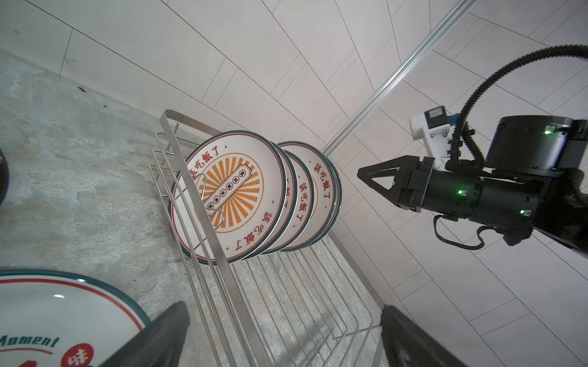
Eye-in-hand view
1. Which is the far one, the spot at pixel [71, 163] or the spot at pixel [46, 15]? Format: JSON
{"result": "spot at pixel [46, 15]"}
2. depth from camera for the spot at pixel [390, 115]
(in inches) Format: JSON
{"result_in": 31.9}
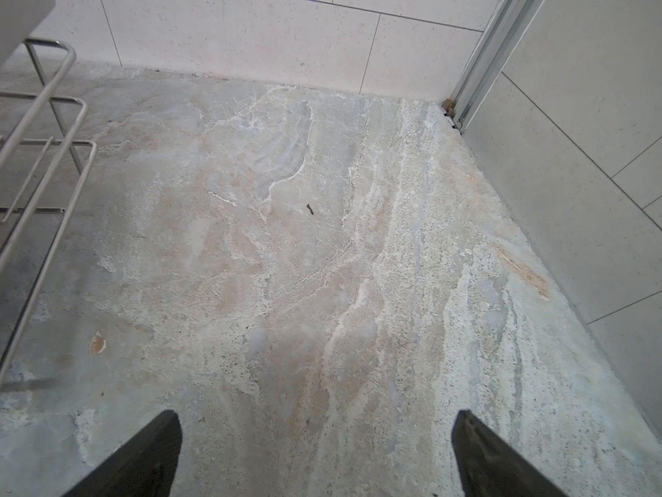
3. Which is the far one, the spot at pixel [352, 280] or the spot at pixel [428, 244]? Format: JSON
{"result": "spot at pixel [428, 244]"}
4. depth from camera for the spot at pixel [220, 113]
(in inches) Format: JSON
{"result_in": 11.5}
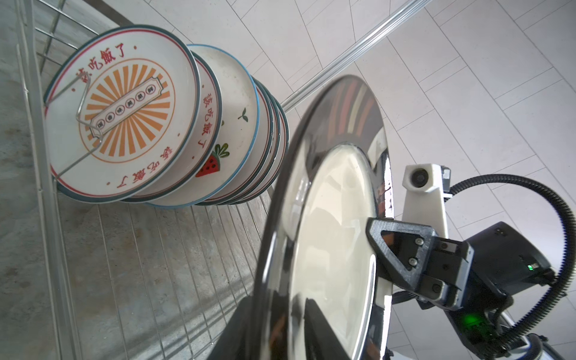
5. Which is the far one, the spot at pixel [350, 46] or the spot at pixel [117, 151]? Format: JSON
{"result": "spot at pixel [350, 46]"}
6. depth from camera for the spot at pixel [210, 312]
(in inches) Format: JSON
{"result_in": 11.6}
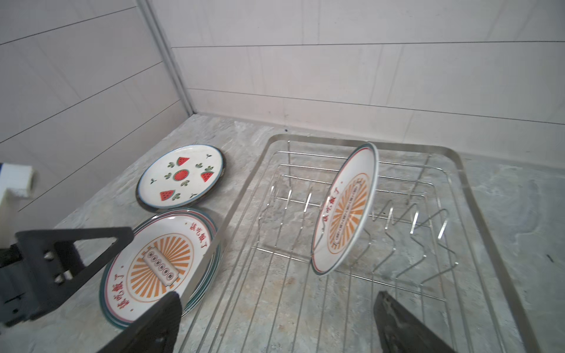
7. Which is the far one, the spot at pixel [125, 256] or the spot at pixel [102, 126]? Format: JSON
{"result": "spot at pixel [102, 126]"}
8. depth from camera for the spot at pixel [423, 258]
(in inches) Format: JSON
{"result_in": 12.4}
